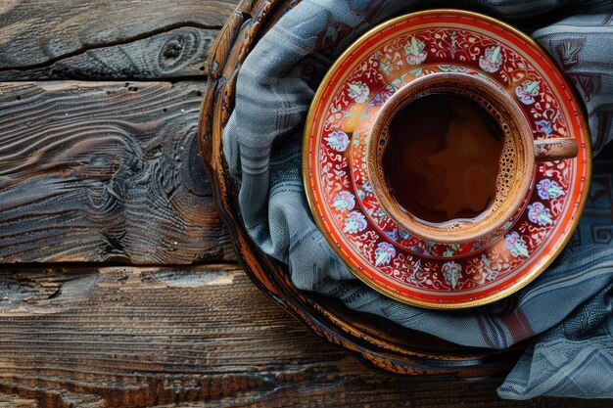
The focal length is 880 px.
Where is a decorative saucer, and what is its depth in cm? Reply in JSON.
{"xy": [353, 180], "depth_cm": 38.9}
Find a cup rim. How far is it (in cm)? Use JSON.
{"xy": [490, 215], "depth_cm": 38.3}
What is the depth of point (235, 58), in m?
0.390
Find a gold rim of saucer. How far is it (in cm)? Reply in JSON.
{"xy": [531, 273], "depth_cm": 39.3}
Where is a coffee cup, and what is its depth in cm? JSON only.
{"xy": [455, 157], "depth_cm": 39.4}
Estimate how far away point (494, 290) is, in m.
0.393
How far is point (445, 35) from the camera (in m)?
0.388
